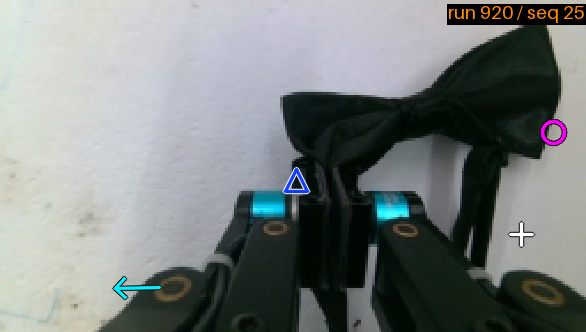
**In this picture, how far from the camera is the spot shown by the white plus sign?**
About 0.119 m.

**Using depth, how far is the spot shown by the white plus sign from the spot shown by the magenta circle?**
About 0.044 m.

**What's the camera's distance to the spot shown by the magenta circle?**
About 0.123 m.

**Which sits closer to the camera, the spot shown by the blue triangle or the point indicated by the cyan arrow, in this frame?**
The spot shown by the blue triangle.

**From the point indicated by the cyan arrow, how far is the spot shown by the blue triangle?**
About 0.094 m.

